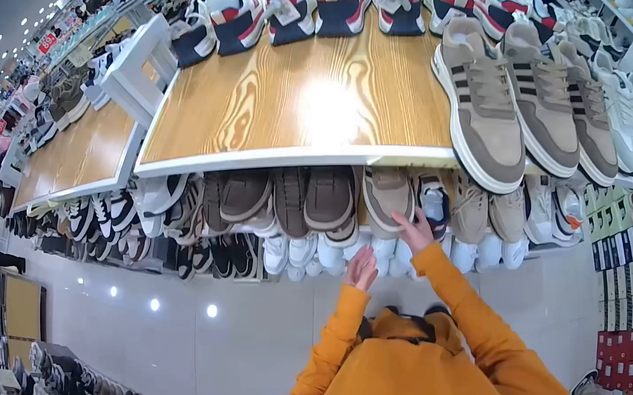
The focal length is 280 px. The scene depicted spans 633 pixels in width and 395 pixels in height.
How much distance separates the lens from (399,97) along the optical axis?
39.3 centimetres

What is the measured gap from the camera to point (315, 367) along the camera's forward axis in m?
0.409

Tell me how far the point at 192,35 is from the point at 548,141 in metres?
0.699

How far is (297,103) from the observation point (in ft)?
1.400

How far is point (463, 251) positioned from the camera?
2.958 ft

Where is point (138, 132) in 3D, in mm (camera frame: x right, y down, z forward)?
(-397, -152, 505)

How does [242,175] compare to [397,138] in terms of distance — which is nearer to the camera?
[397,138]

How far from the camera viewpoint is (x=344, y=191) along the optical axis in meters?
0.580

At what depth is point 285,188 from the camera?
0.624 metres

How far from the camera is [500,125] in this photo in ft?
0.889

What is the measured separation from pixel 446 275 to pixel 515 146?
28.6 centimetres

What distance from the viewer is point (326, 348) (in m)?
0.420

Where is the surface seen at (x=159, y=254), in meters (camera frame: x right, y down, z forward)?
(-0.699, 0.233, 1.052)

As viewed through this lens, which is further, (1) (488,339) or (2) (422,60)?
(2) (422,60)

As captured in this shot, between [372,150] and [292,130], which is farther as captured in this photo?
[292,130]

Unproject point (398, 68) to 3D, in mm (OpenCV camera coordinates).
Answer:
(135, -224, 416)

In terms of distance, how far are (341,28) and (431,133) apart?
0.271m

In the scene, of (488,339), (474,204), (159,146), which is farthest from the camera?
(474,204)

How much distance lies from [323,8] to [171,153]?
1.277 feet

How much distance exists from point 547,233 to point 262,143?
72.8cm

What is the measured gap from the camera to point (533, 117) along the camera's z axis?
0.942 ft

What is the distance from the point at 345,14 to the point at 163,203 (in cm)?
61.4

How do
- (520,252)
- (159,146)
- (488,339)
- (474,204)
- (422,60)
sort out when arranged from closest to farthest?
(488,339) < (422,60) < (159,146) < (474,204) < (520,252)
